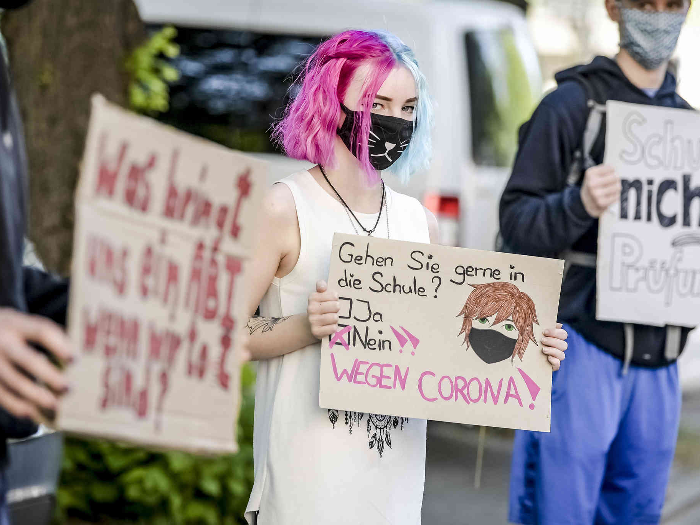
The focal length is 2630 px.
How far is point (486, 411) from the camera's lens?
6.06m

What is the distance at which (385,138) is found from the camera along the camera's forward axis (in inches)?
239

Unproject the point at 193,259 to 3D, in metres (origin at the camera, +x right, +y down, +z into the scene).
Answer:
(-0.24, -0.01, 4.10)

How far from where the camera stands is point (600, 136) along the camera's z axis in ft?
25.1

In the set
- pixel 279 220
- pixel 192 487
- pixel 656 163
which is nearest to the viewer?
pixel 279 220

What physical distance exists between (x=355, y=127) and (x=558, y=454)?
5.77 ft

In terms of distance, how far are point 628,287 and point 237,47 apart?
32.7 ft

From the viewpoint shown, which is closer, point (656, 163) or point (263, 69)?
point (656, 163)

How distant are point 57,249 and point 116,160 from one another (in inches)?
317

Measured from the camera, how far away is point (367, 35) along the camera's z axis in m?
6.04

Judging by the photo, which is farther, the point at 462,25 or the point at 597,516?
the point at 462,25

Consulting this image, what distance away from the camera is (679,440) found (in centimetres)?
1863

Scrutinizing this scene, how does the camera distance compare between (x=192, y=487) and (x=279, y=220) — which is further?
(x=192, y=487)

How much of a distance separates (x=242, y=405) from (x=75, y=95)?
1.60 m

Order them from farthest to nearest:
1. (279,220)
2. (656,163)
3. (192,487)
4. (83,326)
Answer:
(192,487), (656,163), (279,220), (83,326)

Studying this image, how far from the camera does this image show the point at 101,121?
3757 millimetres

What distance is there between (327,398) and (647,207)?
86.2 inches

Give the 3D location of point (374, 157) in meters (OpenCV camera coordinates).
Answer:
(0.06, -0.24, 6.09)

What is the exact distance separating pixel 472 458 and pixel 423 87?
10.7 meters

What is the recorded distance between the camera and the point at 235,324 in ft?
14.0

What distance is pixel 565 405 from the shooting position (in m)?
7.43

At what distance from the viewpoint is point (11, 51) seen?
38.0ft

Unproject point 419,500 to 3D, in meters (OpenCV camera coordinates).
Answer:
(0.16, 0.55, 6.08)
